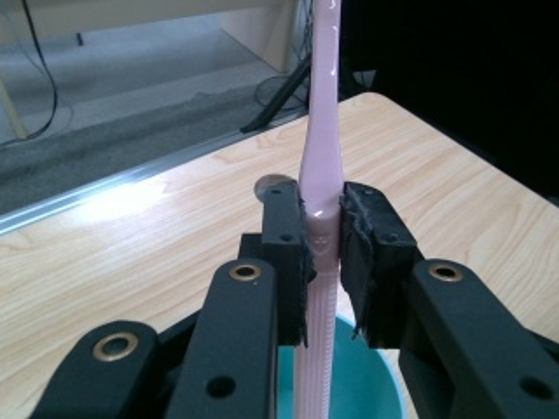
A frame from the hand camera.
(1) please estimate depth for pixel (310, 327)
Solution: roughly 9.8 cm
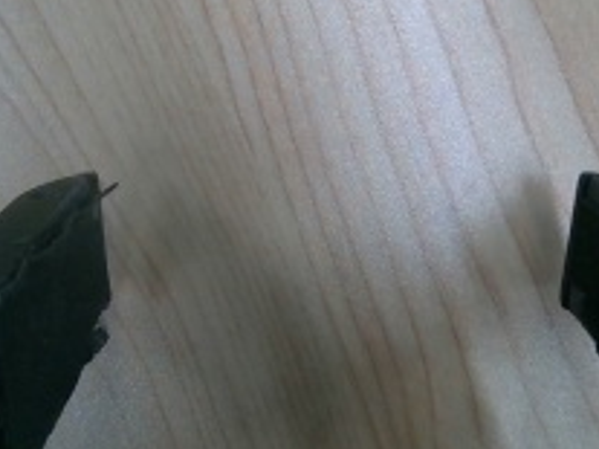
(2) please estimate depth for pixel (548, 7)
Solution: roughly 11.0 cm
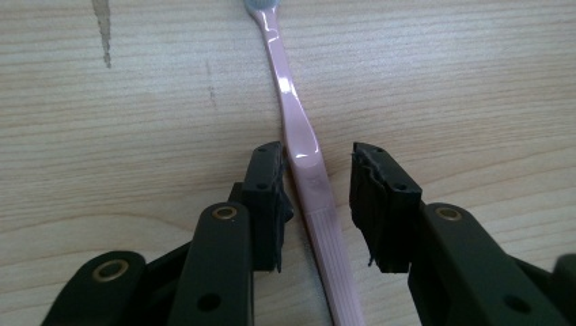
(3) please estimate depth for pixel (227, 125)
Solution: roughly 11.2 cm
